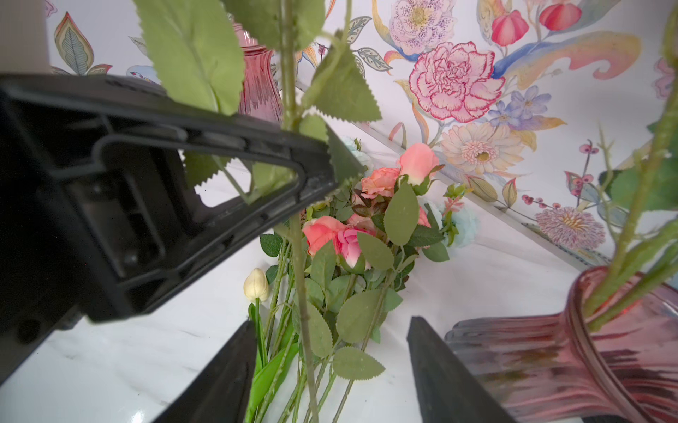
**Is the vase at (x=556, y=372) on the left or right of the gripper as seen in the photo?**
right

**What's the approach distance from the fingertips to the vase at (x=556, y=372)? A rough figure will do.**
5 cm

